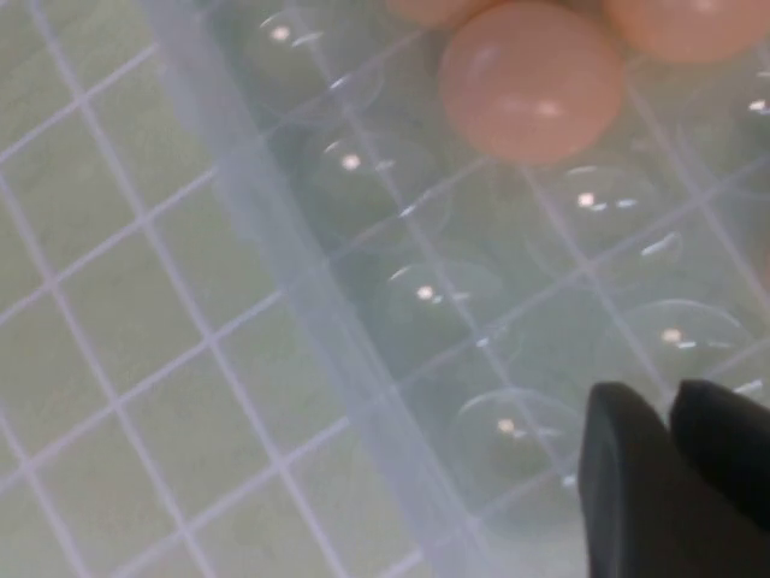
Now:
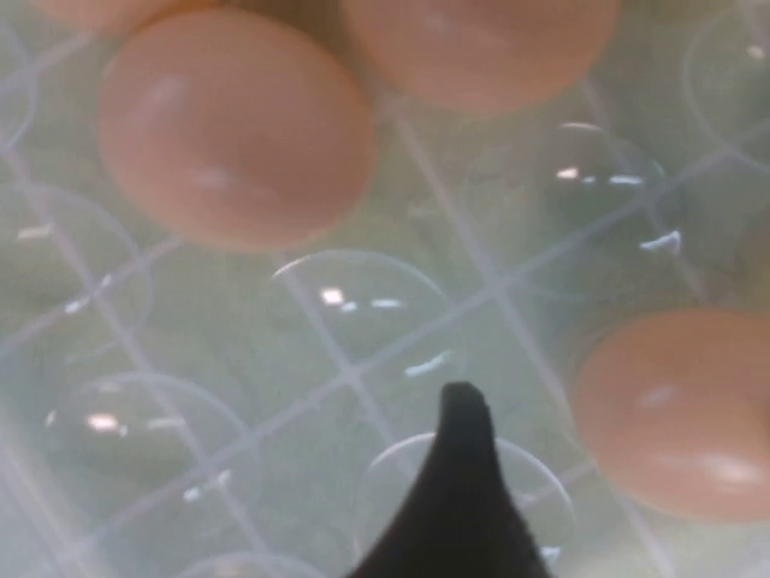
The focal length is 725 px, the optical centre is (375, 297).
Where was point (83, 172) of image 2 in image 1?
[400, 128]
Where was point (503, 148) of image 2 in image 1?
[704, 98]
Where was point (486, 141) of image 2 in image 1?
[691, 94]
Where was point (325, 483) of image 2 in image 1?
[567, 346]
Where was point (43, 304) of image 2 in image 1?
[370, 218]
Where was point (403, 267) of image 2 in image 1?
[628, 187]
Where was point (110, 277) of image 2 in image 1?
[415, 199]
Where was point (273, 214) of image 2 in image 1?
[554, 131]
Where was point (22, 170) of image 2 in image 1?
[359, 128]
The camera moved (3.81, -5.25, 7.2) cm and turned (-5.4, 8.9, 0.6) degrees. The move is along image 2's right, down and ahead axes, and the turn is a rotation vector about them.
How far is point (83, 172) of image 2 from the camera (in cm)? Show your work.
Same point in image 1: (400, 128)
Lens distortion: small
Corrected for the turn = (400, 128) rotated by (5.4, -8.9, -0.6) degrees = (284, 53)
Shift in x = 284 - 83 = 201 px
Pixels from centre = 284 - 375 = -91 px
Depth = (focal length × move right - pixels from centre × move ahead) / shift = (725 × 3.81 - (-91) × 7.2) / 201 = (2762.25 - (-655.2)) / 201 = 3417.45 / 201 = 17.0 cm
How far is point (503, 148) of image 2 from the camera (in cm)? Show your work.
Same point in image 1: (704, 98)
Lens distortion: small
Corrected for the turn = (704, 98) rotated by (5.4, -8.9, -0.6) degrees = (581, 33)
Shift in y = 33 - 148 = -115 px
Pixels from centre = 33 - 297 = -264 px
Depth = (focal length × move down - pixels from centre × move ahead) / shift = (725 × (-5.25) - (-264) × 7.2) / (-115) = (-3806.25 - (-1900.8)) / (-115) = -1905.45 / (-115) = 16.6 cm
